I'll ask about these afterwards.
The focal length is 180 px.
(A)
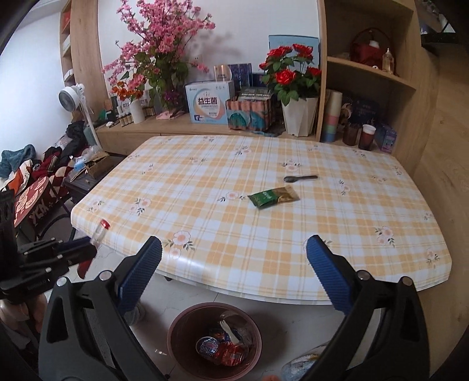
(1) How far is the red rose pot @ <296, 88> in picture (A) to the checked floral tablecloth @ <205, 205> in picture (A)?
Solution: 568 millimetres
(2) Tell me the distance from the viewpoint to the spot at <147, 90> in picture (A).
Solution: 1209 millimetres
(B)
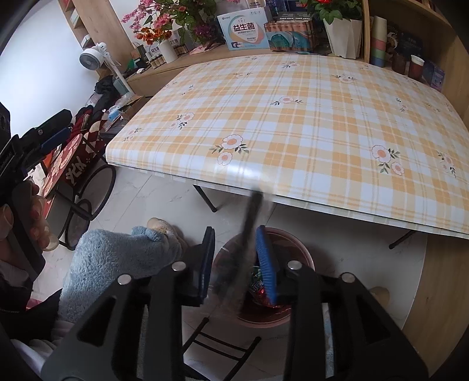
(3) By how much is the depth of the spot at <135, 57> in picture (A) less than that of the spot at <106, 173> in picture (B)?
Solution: 506 millimetres
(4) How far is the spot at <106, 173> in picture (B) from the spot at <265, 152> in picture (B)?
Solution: 1567 millimetres
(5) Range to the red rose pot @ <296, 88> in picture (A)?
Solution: 610 millimetres
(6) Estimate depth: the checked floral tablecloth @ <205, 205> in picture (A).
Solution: 435 millimetres
